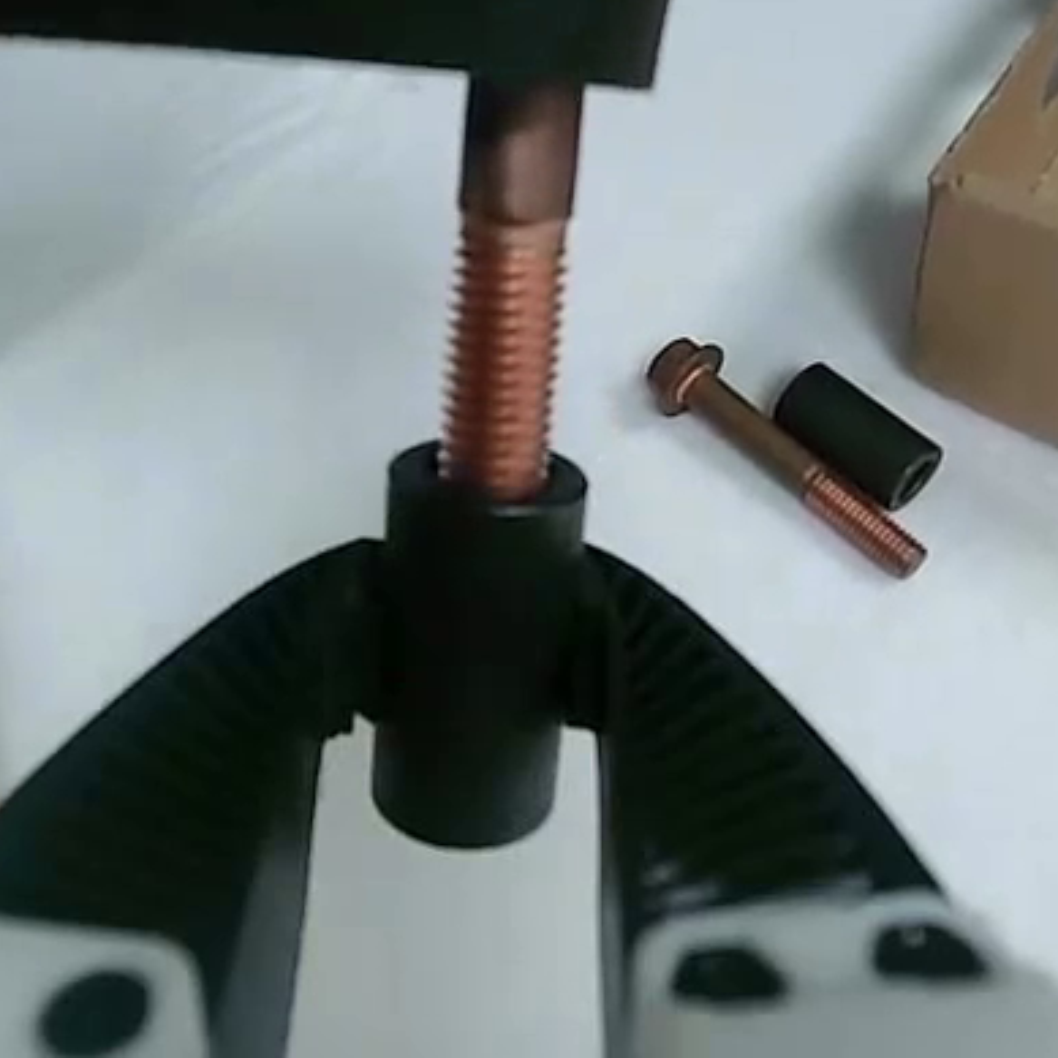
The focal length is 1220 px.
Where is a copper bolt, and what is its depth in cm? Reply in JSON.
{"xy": [689, 371], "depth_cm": 29.0}
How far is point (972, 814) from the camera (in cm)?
23.7
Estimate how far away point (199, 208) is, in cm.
36.9
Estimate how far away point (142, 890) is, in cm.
8.2
